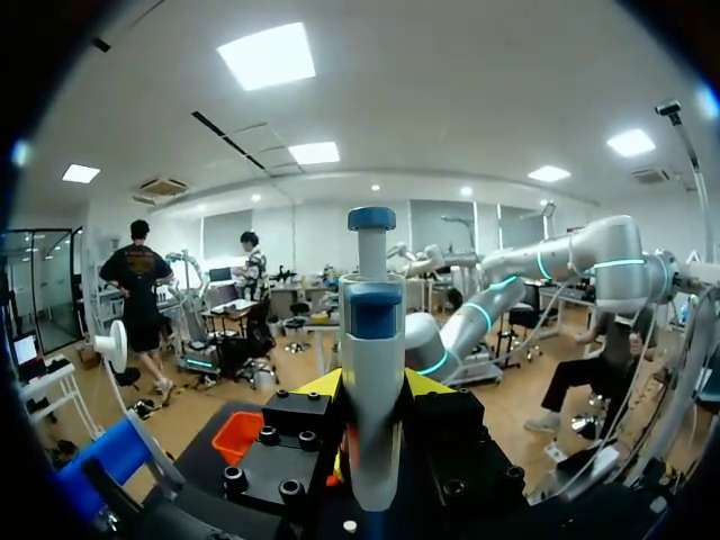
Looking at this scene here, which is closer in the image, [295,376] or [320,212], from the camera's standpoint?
[295,376]

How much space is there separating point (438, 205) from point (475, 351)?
400.8cm

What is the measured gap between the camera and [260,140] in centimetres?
215.5

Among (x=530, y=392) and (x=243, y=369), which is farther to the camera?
(x=243, y=369)

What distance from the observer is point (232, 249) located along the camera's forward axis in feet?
16.872

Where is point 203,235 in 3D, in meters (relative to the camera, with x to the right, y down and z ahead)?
(-4.442, -1.213, 5.105)

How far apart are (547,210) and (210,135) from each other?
5391 millimetres

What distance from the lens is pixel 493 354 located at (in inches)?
94.94

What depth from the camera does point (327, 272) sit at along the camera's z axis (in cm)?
405.2

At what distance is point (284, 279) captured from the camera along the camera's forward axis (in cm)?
444.6

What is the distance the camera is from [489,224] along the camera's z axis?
5.313 m

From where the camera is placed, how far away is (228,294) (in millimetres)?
2415

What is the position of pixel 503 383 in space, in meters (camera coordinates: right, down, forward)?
(1.303, 1.002, 1.944)

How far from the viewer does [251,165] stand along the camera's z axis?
9.345 ft

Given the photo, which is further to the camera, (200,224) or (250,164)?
(200,224)

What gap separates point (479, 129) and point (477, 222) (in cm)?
353.7

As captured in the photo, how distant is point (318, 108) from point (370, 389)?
7.801 ft
